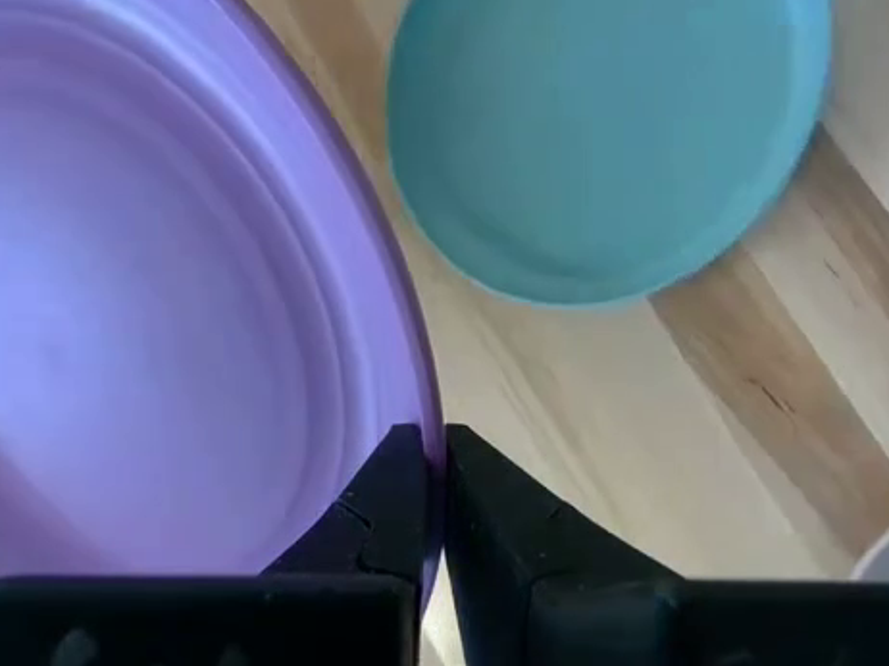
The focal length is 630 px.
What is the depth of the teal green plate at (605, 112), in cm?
27.5
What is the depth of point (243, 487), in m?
0.147
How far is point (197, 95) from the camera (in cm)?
11.1
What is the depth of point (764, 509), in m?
0.266
